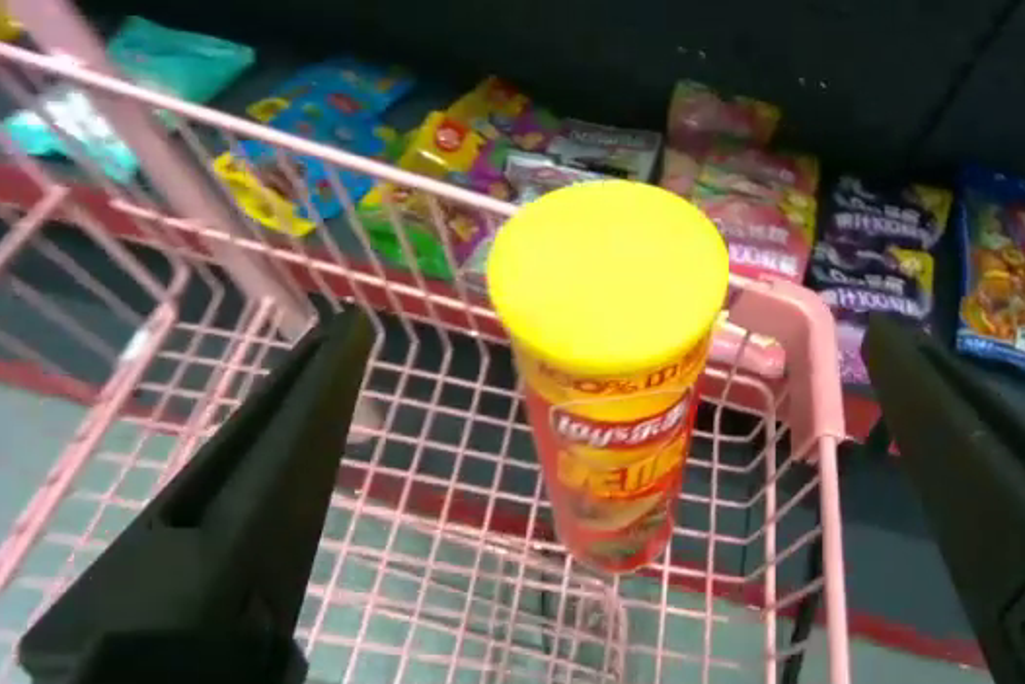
Input: Would a ruler show the yellow lid at (x=608, y=256) as wider than 2 inches? Reply YES or NO.
Output: YES.
